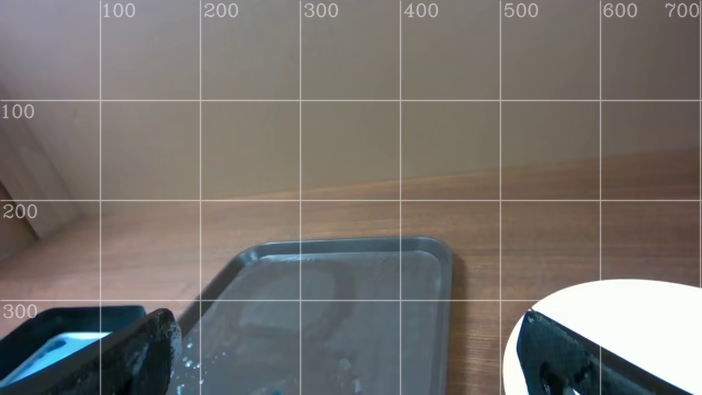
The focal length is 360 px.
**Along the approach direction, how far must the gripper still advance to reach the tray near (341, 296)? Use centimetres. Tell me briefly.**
Approx. 23.9 cm.

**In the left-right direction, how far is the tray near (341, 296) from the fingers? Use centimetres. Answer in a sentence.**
My estimate is 0.8 cm left.

